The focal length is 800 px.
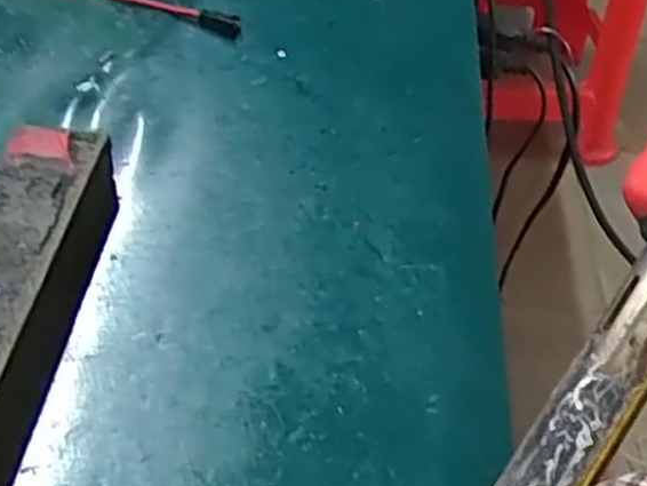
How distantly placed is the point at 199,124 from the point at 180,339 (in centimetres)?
10.0

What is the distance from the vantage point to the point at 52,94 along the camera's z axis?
315mm

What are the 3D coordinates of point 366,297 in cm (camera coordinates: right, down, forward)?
(1.4, 1.7, 25.3)

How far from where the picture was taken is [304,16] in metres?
0.370

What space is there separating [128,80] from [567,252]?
3.436 feet

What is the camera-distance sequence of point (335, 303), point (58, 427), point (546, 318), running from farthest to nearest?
point (546, 318) → point (335, 303) → point (58, 427)

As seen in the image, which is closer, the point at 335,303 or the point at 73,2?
the point at 335,303

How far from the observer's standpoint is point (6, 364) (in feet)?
0.674

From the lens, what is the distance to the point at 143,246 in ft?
0.862

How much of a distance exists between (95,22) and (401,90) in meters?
0.137

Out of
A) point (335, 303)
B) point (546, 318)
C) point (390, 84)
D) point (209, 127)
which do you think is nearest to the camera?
point (335, 303)

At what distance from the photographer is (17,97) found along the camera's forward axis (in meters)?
0.311

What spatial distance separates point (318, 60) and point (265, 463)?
0.626 ft

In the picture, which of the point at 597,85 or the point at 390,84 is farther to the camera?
the point at 597,85

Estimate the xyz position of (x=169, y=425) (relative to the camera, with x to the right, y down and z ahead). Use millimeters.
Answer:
(-42, 49, 218)

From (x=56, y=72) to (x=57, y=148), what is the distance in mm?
78

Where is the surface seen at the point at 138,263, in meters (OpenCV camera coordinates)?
(-0.059, 0.007, 0.257)

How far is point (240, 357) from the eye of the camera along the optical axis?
9.25 inches

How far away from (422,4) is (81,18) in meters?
0.158

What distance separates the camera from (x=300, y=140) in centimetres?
30.2

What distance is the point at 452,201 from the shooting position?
28.4 centimetres

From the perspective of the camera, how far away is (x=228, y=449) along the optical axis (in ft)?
0.704

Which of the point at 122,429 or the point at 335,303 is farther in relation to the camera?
the point at 335,303
